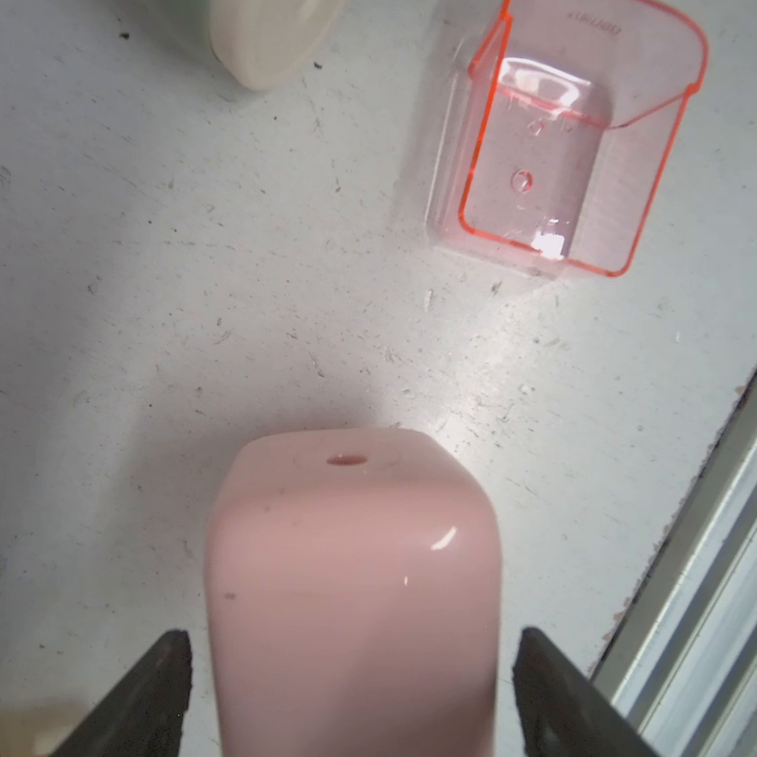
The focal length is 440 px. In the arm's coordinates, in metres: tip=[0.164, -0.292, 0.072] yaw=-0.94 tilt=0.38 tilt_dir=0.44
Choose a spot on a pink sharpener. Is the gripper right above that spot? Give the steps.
Pink sharpener: pixel (352, 566)
Where the gripper would land: (331, 640)
Offset right in the image ≈ 0.003 m
Offset up in the image ≈ 0.023 m
Image right, in the arm's axes = (cos(yaw), sin(yaw)) = (cos(-0.94), sin(-0.94)) = (0.590, -0.808)
Image up, in the arm's axes = (-sin(yaw), cos(yaw)) = (0.808, 0.590)
Move = offset right × image right + offset up × image up = 0.003 × (0.590, -0.808) + 0.023 × (0.808, 0.590) = (0.020, 0.011) m
Goal = tip + move = (0.164, -0.292) + (0.020, 0.011) = (0.184, -0.281) m
Distance to move = √(0.020² + 0.011²) = 0.023 m
Lined up (within 0.02 m)? 0.023 ≥ 0.02, so no
